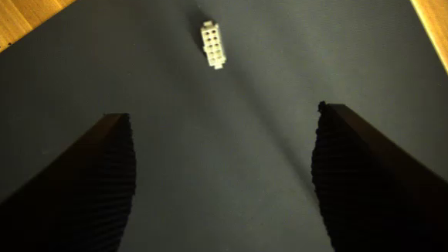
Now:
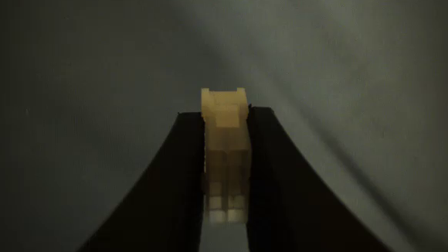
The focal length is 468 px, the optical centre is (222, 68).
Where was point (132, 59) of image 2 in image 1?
[162, 95]
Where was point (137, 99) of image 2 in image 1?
[163, 128]
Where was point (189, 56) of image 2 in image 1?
[208, 96]
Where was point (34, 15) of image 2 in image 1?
[89, 55]
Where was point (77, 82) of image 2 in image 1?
[116, 111]
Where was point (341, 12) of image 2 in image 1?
[329, 70]
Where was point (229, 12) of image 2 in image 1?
[242, 64]
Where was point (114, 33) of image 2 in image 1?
[150, 74]
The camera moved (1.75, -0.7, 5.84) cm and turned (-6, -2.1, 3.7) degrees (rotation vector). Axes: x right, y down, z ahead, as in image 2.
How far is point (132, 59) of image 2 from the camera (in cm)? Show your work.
Same point in image 1: (162, 95)
Lens distortion: small
Corrected for the turn = (162, 95) rotated by (6, 2.1, -3.7) degrees = (180, 49)
Parallax in x = 180 − 132 = 48 px
Pixels from centre = 180 − 222 = -42 px
Depth = (focal length × move right − pixels from centre × move ahead) / parallax = (468 × 1.75 − (-42) × 5.84) / 48 = (819 − (-245.28)) / 48 = 1064.28 / 48 = 22.2 cm
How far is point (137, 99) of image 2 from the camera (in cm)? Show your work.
Same point in image 1: (163, 128)
Lens distortion: small
Corrected for the turn = (163, 128) rotated by (6, 2.1, -3.7) degrees = (183, 82)
Parallax in x = 183 − 137 = 46 px
Pixels from centre = 183 − 222 = -39 px
Depth = (focal length × move right − pixels from centre × move ahead) / parallax = (468 × 1.75 − (-39) × 5.84) / 46 = (819 − (-227.76)) / 46 = 1046.76 / 46 = 22.8 cm
